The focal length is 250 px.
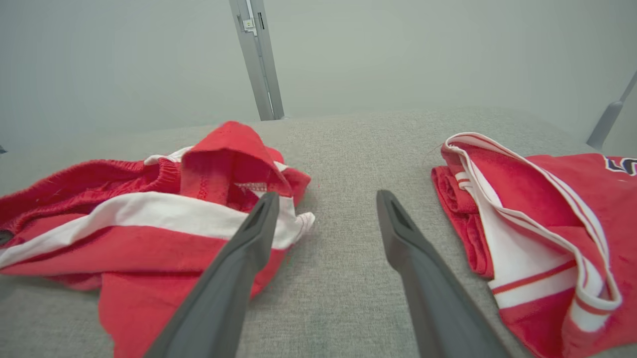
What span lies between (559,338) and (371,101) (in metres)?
0.64

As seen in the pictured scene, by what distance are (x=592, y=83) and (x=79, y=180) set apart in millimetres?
1055

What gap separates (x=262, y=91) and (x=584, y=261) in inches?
27.17

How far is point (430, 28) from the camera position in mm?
573

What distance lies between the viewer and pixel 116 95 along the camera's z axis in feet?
2.26

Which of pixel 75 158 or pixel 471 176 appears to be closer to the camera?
pixel 471 176

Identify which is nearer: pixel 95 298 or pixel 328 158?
pixel 95 298

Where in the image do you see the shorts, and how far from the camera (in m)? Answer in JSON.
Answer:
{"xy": [124, 219], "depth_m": 0.159}

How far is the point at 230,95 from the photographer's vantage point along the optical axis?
68.1 centimetres

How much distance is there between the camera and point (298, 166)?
0.899 ft

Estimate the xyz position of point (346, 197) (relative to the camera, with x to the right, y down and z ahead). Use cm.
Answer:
(2.6, 1.9, 22.8)

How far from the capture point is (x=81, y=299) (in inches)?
6.68

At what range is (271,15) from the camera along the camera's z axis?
22.74 inches

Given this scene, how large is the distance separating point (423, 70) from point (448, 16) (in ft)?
0.41

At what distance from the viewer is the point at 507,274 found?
146 millimetres

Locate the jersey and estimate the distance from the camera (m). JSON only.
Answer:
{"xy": [547, 208], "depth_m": 0.169}

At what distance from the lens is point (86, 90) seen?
2.236ft

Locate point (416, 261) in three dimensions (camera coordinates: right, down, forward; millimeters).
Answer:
(29, 25, 73)
